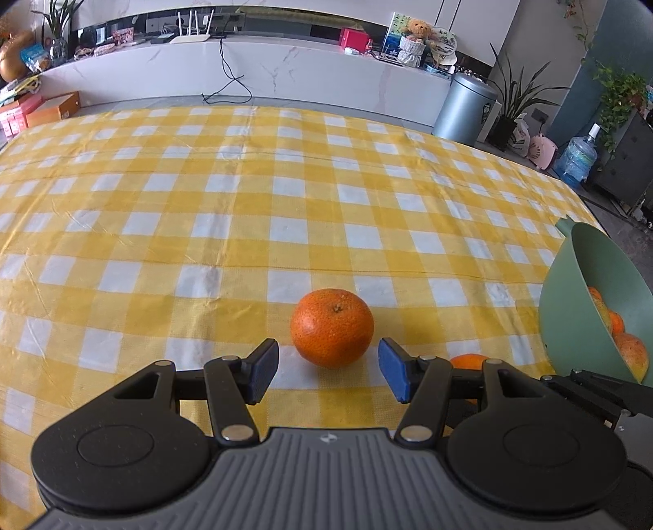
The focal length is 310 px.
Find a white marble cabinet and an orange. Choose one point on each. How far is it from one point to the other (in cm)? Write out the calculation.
White marble cabinet: at (286, 69), depth ~ 127.3 cm
Orange: at (333, 328), depth ~ 15.8 cm
Difference across the image ~ 106.6 cm
Depth difference = 127.3 - 15.8 = 111.5 cm
Distance = sqrt(difference across the image**2 + depth difference**2) = sqrt(106.6**2 + 111.5**2) = 154.3 cm
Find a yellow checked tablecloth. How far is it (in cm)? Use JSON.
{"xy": [204, 228], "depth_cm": 22.6}
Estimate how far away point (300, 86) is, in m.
1.353
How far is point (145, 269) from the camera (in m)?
0.192
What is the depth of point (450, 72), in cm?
139.4
